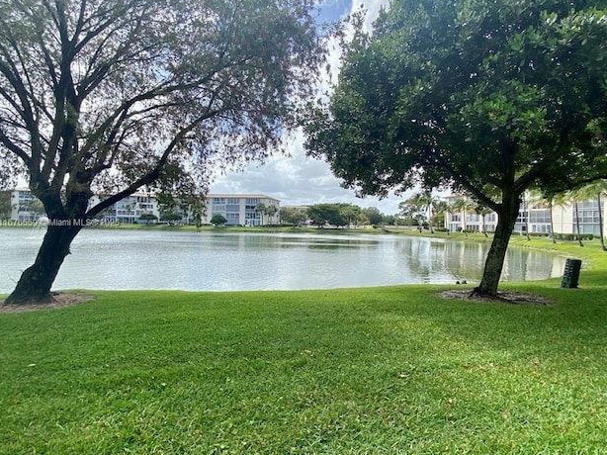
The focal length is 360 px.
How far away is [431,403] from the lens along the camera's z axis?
357 cm

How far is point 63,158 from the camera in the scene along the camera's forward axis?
8506mm

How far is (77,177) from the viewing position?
28.5 ft

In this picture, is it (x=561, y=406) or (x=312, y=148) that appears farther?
(x=312, y=148)

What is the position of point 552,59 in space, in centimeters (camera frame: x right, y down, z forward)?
(434, -293, 629)

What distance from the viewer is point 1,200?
376 inches

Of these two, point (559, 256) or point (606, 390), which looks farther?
point (559, 256)

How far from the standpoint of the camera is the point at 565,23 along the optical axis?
574 centimetres

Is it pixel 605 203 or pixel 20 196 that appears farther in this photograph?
pixel 605 203

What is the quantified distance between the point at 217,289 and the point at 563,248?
36.7 meters

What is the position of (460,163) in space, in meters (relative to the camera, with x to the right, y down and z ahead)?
(3.97, -1.62, 9.17)

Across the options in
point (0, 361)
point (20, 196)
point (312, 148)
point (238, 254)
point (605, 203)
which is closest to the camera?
point (0, 361)

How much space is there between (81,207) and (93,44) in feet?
12.9

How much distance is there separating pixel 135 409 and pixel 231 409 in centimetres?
89

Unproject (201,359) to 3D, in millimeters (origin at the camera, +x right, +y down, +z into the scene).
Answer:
(-1278, 1650, 4591)

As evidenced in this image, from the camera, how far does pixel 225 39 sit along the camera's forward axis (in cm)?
758

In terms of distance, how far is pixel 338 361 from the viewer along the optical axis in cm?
456

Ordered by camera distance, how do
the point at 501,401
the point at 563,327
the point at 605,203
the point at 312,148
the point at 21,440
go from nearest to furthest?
the point at 21,440 < the point at 501,401 < the point at 563,327 < the point at 312,148 < the point at 605,203

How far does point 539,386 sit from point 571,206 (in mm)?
62184

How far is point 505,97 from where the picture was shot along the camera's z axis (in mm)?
6064

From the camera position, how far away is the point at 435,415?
3365 mm

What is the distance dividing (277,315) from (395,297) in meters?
3.60

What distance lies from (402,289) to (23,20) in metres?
10.9
